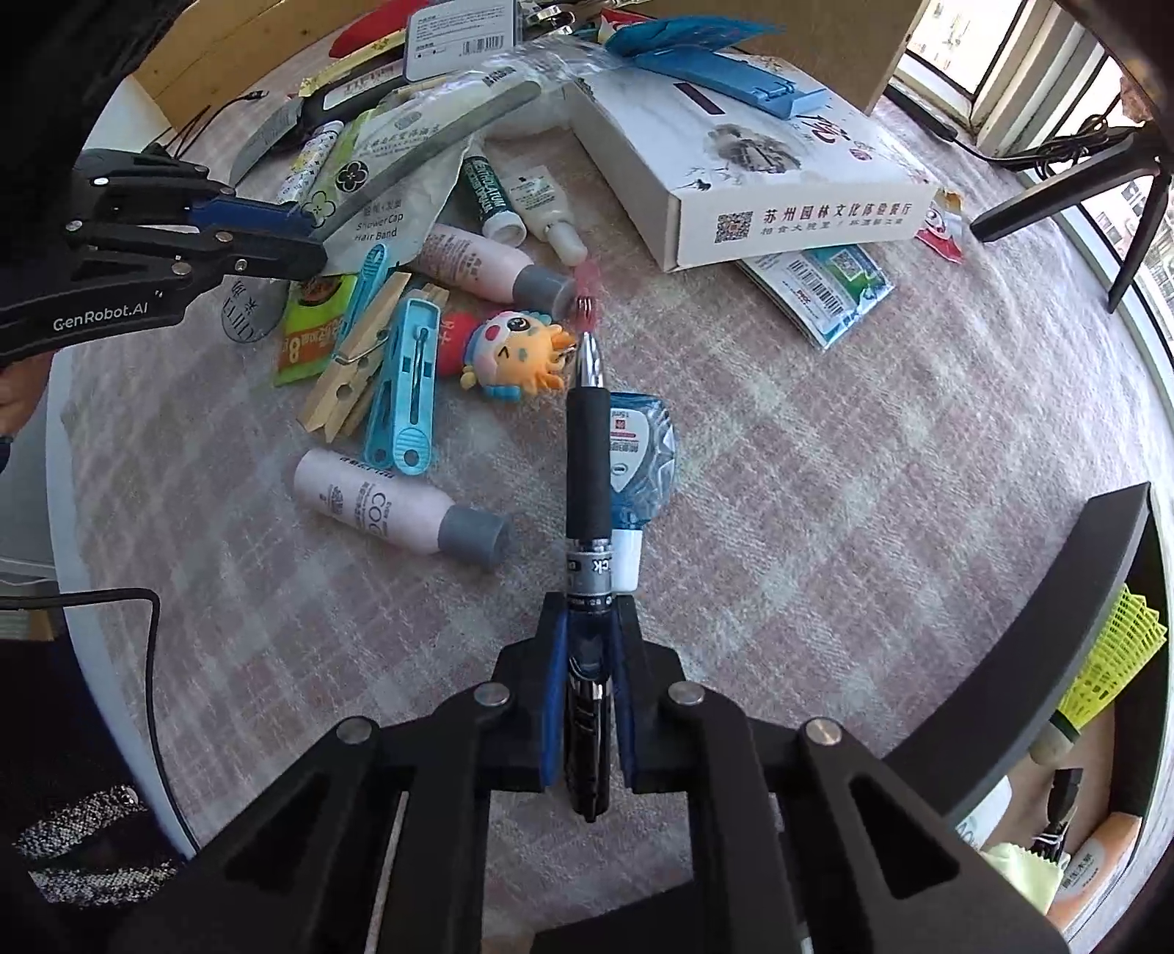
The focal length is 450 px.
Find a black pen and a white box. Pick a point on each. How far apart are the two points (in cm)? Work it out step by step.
Black pen: pixel (588, 398), depth ≈ 11.2 cm
White box: pixel (715, 180), depth ≈ 10.2 cm
Difference in the image plane ≈ 7.4 cm
Depth difference = 11.2 − 10.2 = 1.0 cm
Distance = √(difference in the image plane² + depth difference²) = √(7.4² + 1.0²) = 7.5 cm
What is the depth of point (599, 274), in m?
0.149
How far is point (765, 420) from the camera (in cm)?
13.5
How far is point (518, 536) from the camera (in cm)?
13.4
